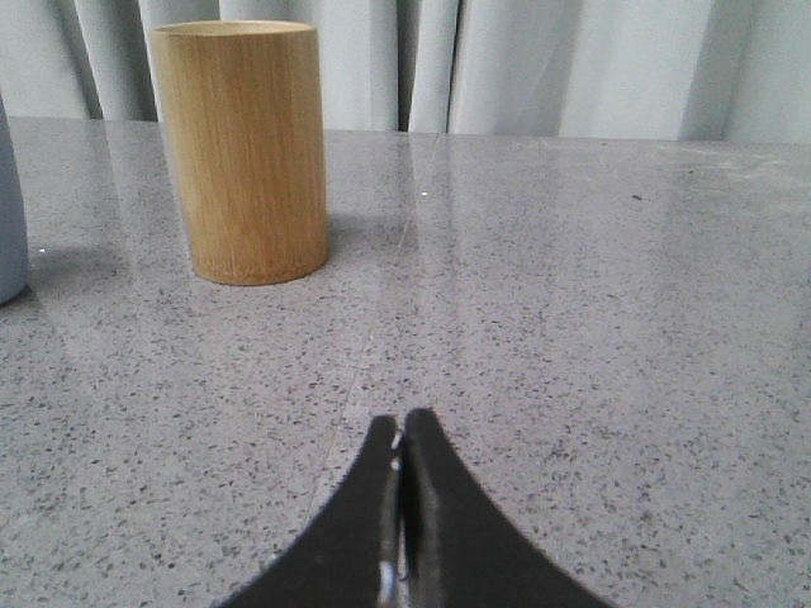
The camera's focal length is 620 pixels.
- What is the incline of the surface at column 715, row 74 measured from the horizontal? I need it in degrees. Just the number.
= 89
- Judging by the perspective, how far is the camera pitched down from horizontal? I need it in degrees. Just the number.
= 28
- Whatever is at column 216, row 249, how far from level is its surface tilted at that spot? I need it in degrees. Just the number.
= 87
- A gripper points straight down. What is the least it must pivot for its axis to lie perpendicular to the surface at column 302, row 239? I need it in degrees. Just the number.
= 90
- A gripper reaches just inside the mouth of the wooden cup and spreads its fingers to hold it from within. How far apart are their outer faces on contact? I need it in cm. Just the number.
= 7
